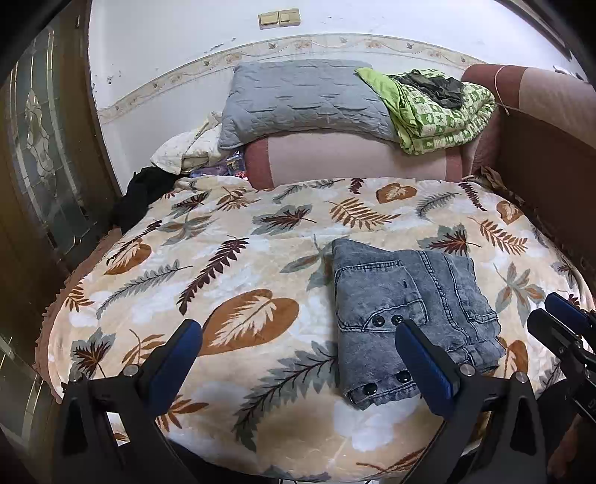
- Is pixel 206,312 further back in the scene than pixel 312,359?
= yes
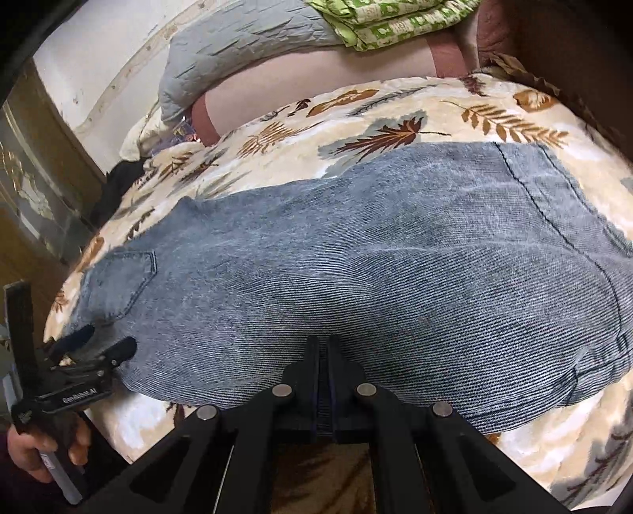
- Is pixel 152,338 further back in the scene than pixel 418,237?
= yes
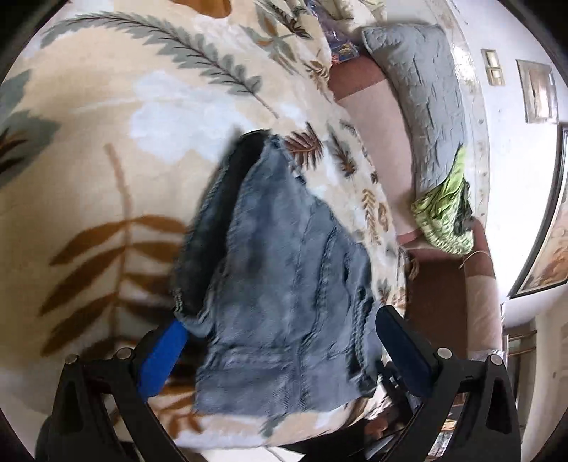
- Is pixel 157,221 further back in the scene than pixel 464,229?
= no
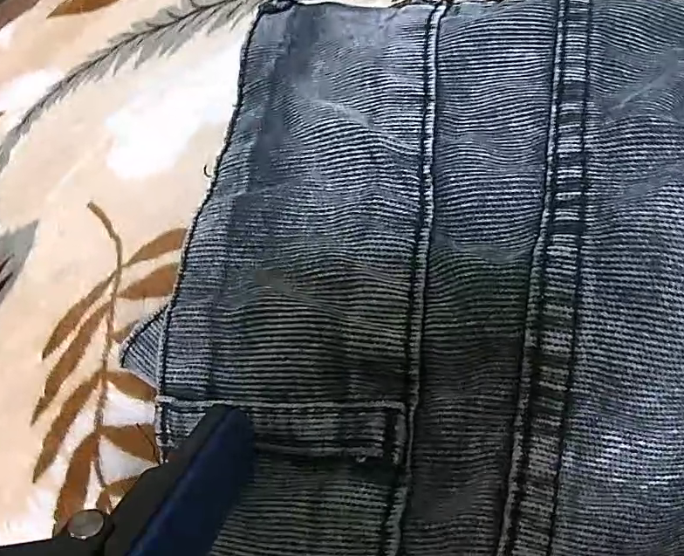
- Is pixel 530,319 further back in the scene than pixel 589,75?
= no
